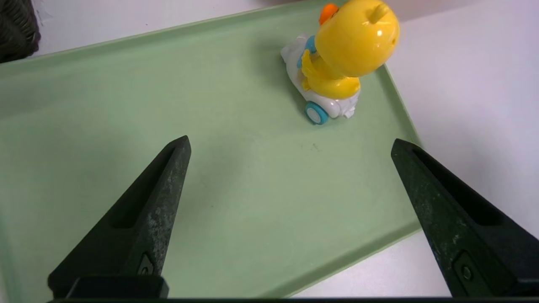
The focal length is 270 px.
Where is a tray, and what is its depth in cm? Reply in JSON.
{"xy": [294, 203], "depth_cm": 25.8}
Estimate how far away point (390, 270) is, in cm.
26.4
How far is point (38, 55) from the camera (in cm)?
23.2
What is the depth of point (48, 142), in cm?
22.9
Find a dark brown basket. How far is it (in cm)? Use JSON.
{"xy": [19, 30], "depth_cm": 21.0}
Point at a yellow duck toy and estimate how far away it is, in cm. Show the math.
Pixel: (348, 49)
Edges: (316, 33), (382, 64)
Span in the image = √((382 − 316)² + (64 − 33)²) = 73 px
Physical span ≈ 5.2 cm
Distance = focal length × physical span / span in the image = 270 × 5.2 / 73 = 19.2 cm
